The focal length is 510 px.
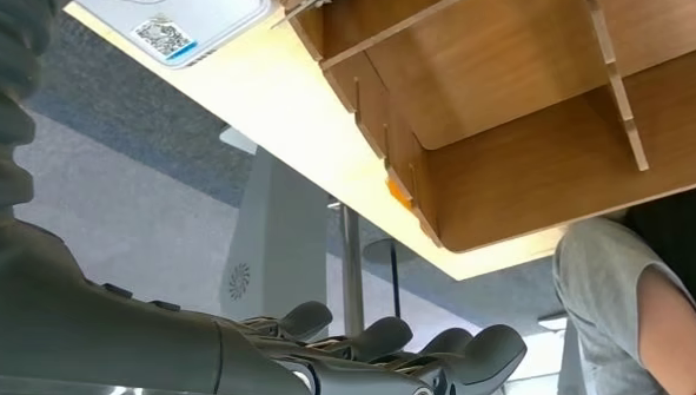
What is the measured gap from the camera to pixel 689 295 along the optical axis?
395 millimetres

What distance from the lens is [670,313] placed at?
37.9cm

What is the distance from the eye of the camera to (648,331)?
385 millimetres

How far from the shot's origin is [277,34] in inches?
10.58

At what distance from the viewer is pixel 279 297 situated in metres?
1.128

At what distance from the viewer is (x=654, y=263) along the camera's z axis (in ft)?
1.315
